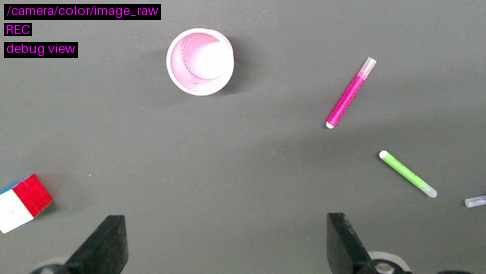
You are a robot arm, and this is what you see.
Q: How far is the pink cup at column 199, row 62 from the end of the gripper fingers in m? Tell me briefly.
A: Roughly 0.417 metres.
